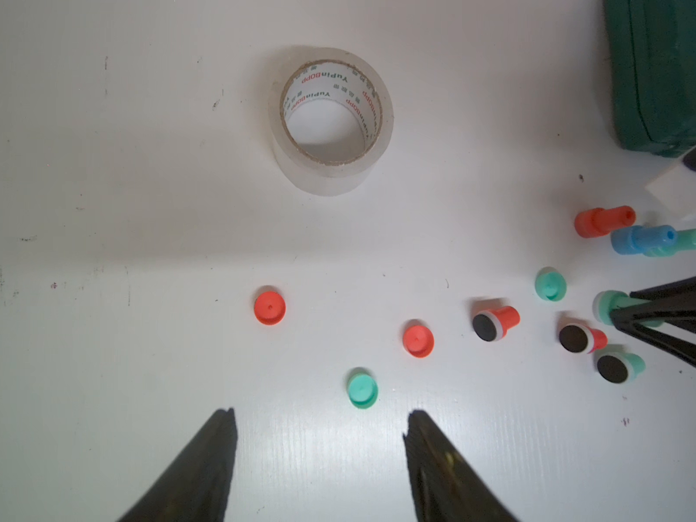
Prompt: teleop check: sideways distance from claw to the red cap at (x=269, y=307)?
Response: Left by 0.045 m.

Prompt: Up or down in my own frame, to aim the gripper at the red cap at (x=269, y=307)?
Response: Down.

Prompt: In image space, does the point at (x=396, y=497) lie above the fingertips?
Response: No.

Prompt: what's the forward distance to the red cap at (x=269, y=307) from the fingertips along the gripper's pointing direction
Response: 0.142 m.

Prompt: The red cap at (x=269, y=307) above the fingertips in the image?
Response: Yes.

